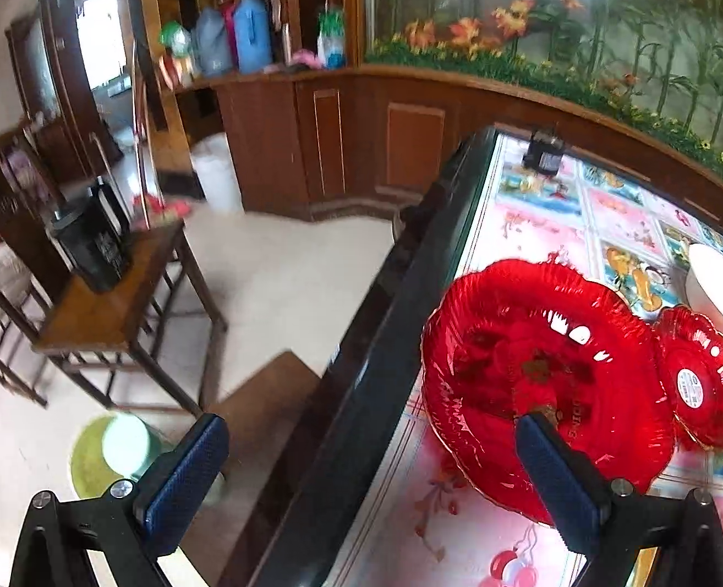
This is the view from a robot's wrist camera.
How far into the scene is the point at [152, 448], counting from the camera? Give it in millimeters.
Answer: Roughly 258 millimeters.
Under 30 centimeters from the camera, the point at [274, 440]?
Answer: No.
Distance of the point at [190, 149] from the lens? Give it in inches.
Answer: Roughly 63.2 inches.
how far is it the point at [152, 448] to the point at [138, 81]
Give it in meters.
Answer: Roughly 1.963 meters.
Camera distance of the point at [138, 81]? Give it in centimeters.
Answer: Roughly 128.4 centimeters.
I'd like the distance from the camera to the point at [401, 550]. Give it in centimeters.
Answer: Roughly 15.4 centimeters.
